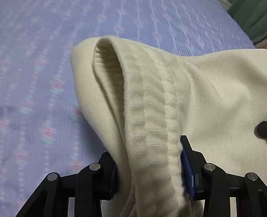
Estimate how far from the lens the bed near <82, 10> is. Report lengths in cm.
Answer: 35.6 cm, roughly.
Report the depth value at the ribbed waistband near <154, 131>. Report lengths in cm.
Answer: 8.7 cm or so.
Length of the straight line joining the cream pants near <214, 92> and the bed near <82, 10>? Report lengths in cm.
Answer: Somewhere around 42.6 cm.
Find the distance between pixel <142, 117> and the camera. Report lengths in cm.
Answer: I'd estimate 8.7 cm.
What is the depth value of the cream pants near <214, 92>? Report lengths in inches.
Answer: It's 5.8 in away.
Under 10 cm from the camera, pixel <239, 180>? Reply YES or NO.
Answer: YES
